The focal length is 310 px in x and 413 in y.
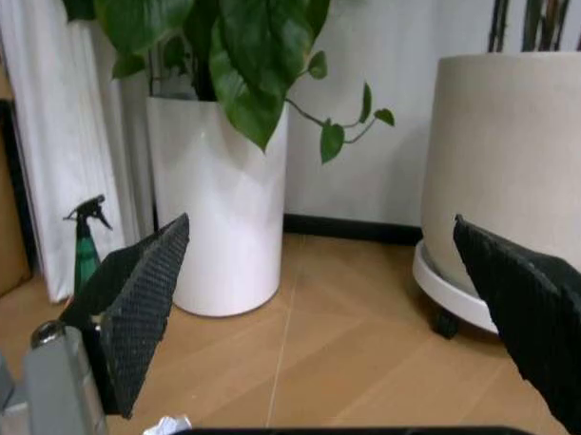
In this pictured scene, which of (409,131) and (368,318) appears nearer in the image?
(368,318)

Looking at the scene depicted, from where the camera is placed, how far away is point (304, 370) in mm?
656

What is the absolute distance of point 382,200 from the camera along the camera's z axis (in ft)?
3.831

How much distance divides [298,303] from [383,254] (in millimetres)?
417

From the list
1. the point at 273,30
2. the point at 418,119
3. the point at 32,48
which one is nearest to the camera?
the point at 273,30

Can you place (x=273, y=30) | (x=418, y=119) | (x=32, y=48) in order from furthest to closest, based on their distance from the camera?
(x=418, y=119) > (x=32, y=48) > (x=273, y=30)

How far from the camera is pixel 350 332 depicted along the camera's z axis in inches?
29.92

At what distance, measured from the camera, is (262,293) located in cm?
82.6

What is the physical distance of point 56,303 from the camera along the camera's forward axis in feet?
2.612

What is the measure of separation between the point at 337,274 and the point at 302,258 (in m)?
0.135

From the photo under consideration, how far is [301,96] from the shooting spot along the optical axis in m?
1.124

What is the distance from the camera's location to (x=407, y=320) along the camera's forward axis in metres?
0.805

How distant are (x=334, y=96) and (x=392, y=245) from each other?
47.2 centimetres

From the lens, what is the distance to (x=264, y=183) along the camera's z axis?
74.6 cm

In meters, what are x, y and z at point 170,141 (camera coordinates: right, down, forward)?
(-0.271, -0.129, 0.689)

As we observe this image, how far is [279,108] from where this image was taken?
607 millimetres

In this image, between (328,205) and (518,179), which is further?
(328,205)

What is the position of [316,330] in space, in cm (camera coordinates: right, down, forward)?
(6.3, 21.2, 76.4)

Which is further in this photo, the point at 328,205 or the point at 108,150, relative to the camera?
the point at 328,205

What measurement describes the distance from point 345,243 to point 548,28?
0.723 metres

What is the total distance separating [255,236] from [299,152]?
46.8 centimetres

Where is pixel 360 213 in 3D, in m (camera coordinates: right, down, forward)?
(0.270, -0.012, 1.187)

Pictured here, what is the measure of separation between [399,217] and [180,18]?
37.12 inches
